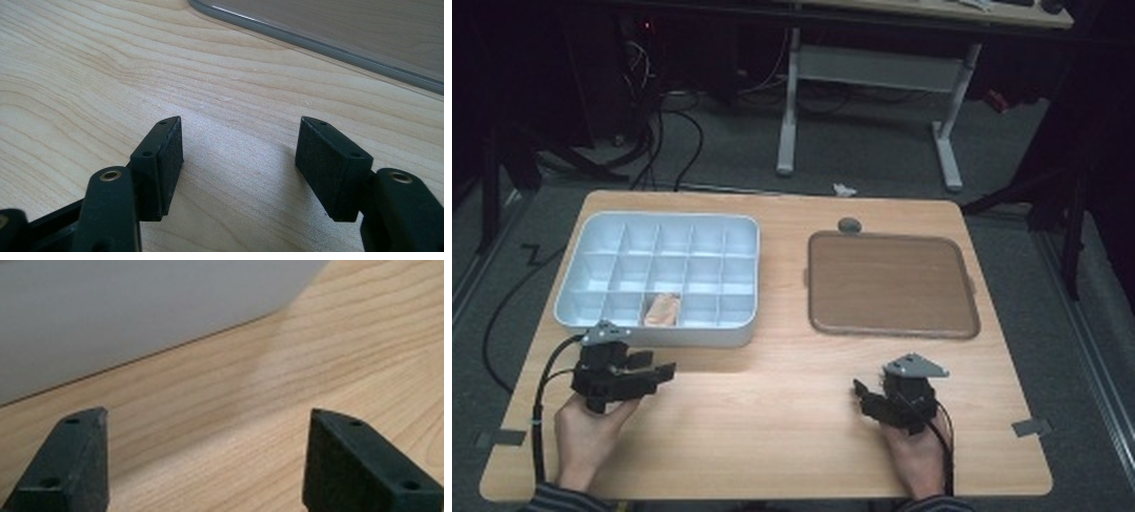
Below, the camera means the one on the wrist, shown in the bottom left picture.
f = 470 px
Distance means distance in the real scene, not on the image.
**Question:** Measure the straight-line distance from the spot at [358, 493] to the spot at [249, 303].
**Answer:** 12.2cm

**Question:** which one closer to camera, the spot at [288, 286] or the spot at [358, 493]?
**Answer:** The spot at [358, 493]

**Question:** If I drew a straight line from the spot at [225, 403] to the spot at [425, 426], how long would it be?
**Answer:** 9.6cm

